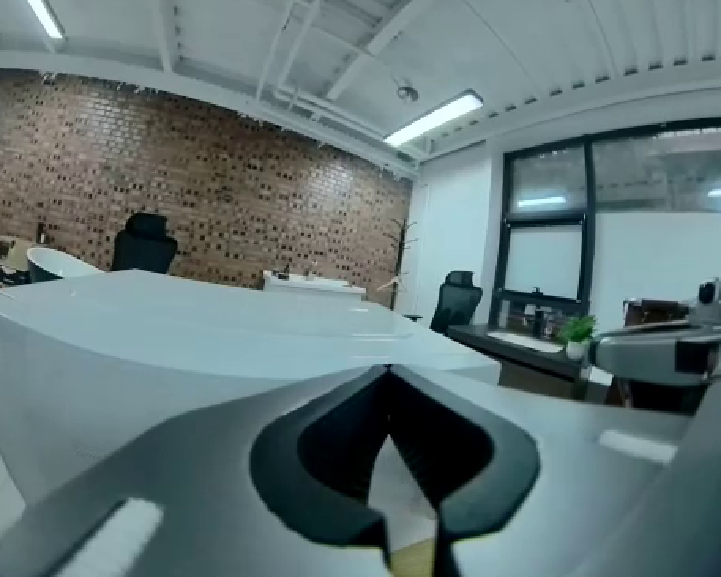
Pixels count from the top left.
closest to cam between the surface at <201, 361> and the surface at <371, 74>? Answer: surface at <201, 361>
closest to cam between the surface at <344, 123> and the surface at <600, 312>? Answer: surface at <600, 312>
Tell me the distance between the surface at <371, 74> and the surface at <281, 112>. [metres] A rough figure will do. Number only. Answer: 1.1
Estimate how far the surface at <191, 257> lies from the surface at <344, 123> in the physical scene. [metres] A rough figure will do. Number only. Answer: 2.2
How far back from the lens is the surface at <281, 112>? [metres] A rough figure will do. Number only. Answer: 2.2
